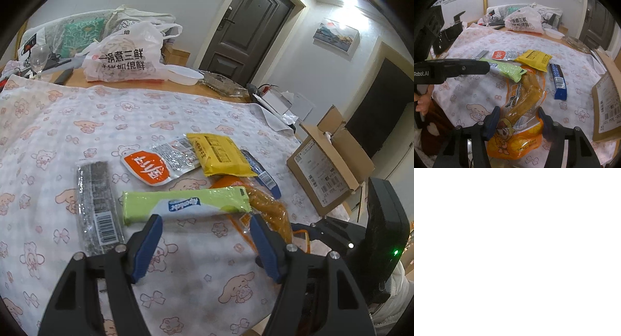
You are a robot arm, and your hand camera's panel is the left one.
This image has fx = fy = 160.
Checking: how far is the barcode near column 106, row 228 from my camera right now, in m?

0.115 metres

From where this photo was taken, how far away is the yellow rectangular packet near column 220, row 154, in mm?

217 millimetres

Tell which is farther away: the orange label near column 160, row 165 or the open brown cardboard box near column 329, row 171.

the open brown cardboard box

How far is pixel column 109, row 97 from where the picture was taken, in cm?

25.5 centimetres

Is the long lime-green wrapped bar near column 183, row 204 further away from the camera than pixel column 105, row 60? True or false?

false

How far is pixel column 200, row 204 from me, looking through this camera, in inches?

5.9 inches

